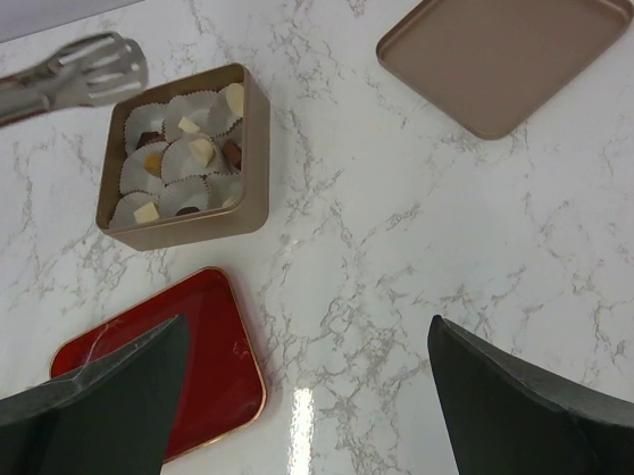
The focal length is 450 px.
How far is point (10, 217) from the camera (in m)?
0.629
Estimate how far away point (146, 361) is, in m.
0.112
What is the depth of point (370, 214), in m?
0.444
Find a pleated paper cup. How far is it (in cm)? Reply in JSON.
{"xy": [189, 192], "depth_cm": 49.7}
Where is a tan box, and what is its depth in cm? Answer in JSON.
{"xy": [247, 215], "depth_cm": 45.4}
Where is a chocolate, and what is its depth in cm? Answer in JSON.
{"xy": [231, 151], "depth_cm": 50.3}
